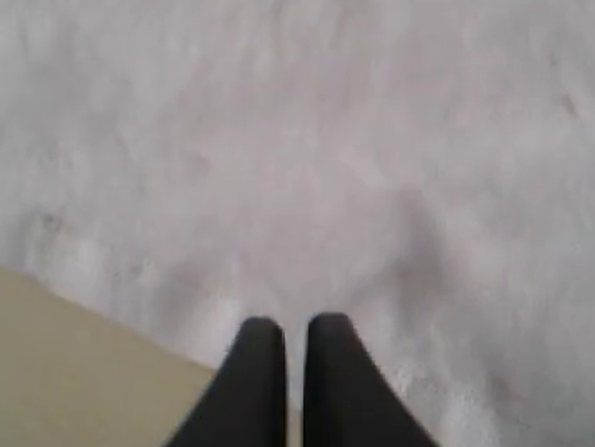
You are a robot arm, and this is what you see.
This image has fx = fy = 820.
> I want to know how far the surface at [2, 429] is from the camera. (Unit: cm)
26.2 cm
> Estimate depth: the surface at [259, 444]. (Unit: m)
0.085 m
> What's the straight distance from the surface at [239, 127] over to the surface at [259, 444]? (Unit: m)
0.133 m
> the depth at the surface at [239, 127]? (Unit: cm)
20.9 cm
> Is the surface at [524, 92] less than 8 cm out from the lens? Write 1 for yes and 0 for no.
0
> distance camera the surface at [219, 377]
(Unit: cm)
10.0 cm
